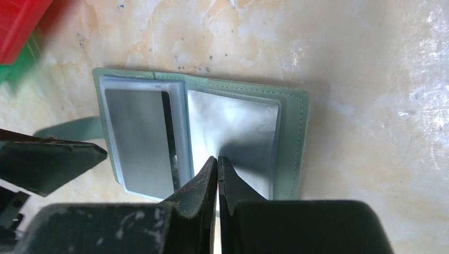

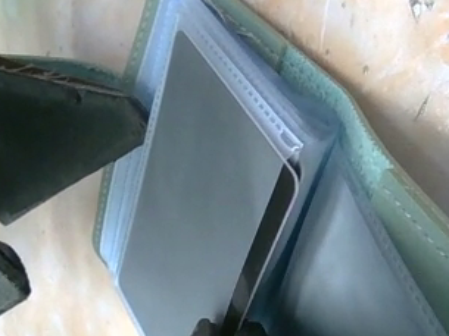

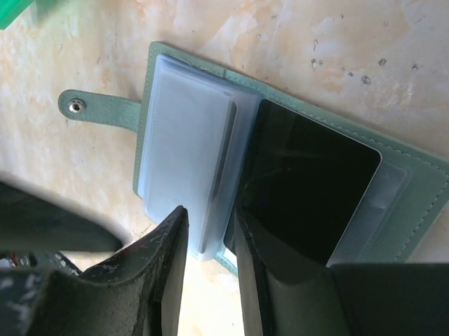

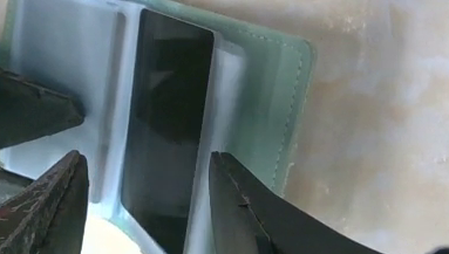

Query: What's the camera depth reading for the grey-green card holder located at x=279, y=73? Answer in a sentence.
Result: I'd say 18.5 cm.
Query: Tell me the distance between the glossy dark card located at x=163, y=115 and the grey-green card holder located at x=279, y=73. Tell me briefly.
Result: Just about 4.5 cm.
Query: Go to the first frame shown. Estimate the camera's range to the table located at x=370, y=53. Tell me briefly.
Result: About 9.7 cm from the camera.
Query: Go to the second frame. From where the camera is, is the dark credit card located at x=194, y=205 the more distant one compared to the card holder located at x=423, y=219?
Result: yep
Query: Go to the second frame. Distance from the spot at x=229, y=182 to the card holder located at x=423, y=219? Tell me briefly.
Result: Somewhere around 4.5 cm.
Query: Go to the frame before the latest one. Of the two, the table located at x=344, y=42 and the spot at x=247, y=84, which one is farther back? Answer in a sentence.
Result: The spot at x=247, y=84 is the farther one.
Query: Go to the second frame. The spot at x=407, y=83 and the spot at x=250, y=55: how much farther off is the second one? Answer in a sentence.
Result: My estimate is 2.2 cm.
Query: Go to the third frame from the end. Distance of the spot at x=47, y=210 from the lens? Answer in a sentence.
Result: It's about 26.2 cm away.
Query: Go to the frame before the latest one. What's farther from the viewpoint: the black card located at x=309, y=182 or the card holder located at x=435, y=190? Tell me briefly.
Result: Farther: the black card
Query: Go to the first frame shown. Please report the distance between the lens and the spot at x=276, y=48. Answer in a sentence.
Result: I'd say 11.5 cm.
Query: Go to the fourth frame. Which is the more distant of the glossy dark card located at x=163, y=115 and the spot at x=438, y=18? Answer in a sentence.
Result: The glossy dark card located at x=163, y=115 is deeper.
